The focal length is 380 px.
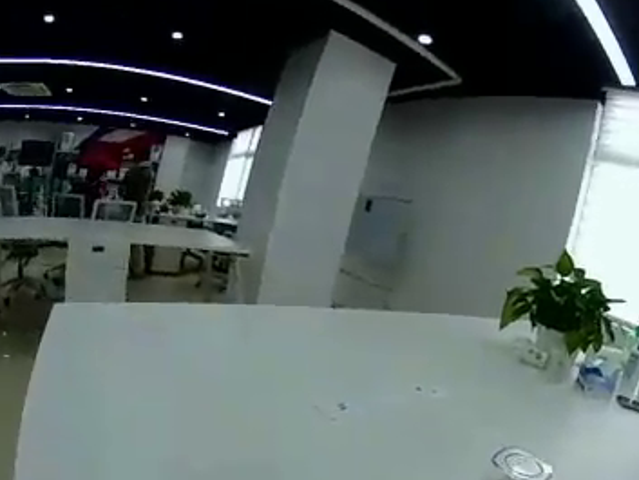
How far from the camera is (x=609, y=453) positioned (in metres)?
0.475

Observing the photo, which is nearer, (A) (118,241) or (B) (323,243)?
(A) (118,241)

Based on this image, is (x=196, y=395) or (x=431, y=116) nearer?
(x=196, y=395)

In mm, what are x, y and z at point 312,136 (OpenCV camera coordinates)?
(-76, -737, 2673)

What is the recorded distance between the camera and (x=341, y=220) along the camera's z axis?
2913 millimetres

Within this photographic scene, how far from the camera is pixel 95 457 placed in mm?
325

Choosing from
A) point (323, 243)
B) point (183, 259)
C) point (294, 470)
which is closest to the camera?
point (294, 470)

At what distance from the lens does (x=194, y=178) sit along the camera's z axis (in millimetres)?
5864

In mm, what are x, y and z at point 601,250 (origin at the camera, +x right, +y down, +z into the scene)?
(1835, -29, 2044)

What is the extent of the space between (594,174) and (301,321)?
7.682ft

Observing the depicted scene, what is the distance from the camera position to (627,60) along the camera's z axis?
1566 mm

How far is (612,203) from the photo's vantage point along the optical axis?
2.022m

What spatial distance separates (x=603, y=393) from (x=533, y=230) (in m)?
1.801

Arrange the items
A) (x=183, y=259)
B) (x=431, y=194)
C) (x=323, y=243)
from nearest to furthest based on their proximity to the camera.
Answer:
1. (x=323, y=243)
2. (x=431, y=194)
3. (x=183, y=259)

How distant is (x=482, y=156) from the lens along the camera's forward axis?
9.361ft

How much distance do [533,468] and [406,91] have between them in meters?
3.644

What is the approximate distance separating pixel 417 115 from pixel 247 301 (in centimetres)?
228.7

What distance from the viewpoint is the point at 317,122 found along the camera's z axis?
267.1 centimetres

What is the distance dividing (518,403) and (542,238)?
2.035m

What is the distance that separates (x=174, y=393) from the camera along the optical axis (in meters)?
0.508

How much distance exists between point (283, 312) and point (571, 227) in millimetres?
2136

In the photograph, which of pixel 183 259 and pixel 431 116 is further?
pixel 183 259

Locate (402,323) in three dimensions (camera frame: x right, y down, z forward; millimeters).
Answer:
(274, 274, 1219)
